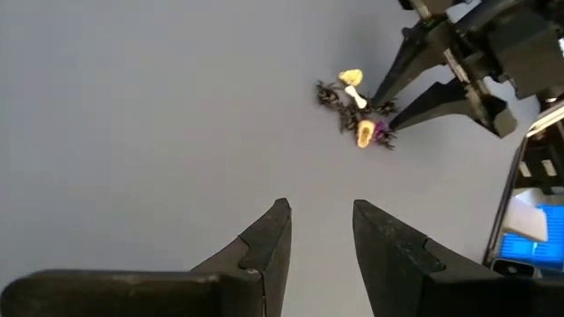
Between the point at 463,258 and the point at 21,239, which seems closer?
the point at 463,258

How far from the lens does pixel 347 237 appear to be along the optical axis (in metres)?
0.249

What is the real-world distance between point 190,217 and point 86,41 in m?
0.117

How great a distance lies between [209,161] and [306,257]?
4.11 inches

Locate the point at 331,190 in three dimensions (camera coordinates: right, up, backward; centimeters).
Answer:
(4.2, -2.7, -24.7)

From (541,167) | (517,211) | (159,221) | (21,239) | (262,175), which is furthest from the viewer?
(517,211)

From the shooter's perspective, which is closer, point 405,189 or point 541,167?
point 405,189

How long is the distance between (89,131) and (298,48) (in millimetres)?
170

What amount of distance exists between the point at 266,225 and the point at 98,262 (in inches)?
4.85

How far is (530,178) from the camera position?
0.650 meters

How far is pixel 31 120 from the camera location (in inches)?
5.80

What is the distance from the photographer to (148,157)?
0.570 ft

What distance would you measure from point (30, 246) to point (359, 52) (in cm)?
29.4

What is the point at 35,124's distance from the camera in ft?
0.484

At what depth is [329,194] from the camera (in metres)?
0.245

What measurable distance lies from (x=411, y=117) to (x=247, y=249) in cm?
27.1

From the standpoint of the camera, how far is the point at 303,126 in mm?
240

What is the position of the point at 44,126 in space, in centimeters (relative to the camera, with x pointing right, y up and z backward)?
(-12.1, 1.6, -15.0)

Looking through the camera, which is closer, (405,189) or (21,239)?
(21,239)

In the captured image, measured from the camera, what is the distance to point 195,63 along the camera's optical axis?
0.651ft

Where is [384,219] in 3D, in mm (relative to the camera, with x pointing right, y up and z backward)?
(30, -18, -84)

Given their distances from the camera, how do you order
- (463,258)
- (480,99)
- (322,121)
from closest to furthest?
(463,258), (322,121), (480,99)

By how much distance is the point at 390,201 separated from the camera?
0.286 m
